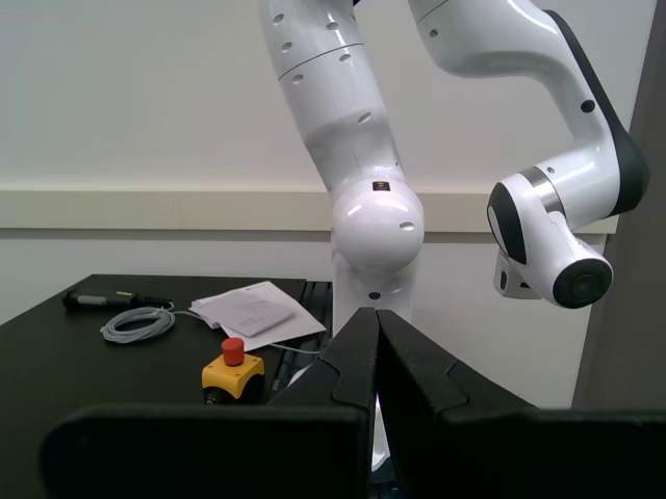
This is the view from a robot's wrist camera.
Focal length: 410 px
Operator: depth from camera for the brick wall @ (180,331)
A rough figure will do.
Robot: Can't see any brick wall
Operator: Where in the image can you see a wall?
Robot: (125,104)
